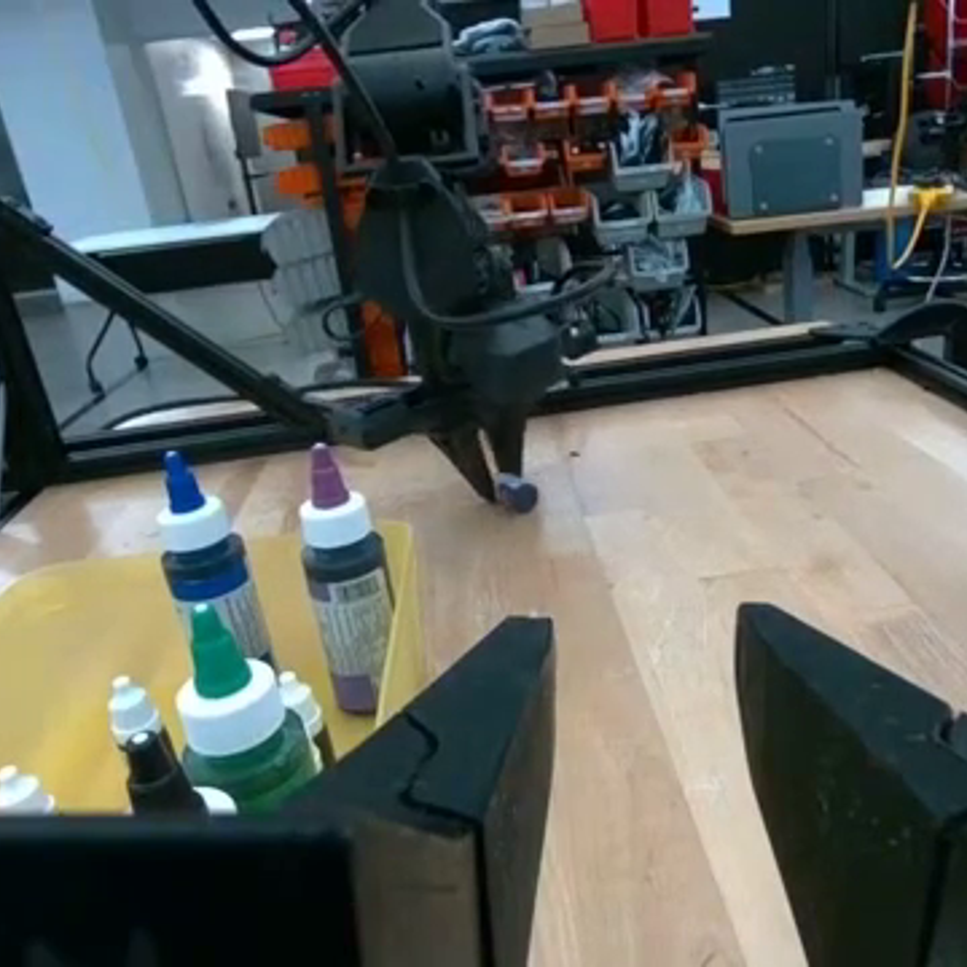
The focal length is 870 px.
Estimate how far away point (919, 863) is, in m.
0.06
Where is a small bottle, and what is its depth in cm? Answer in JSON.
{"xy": [339, 541], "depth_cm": 34.9}
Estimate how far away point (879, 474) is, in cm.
55.9
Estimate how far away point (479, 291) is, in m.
0.46
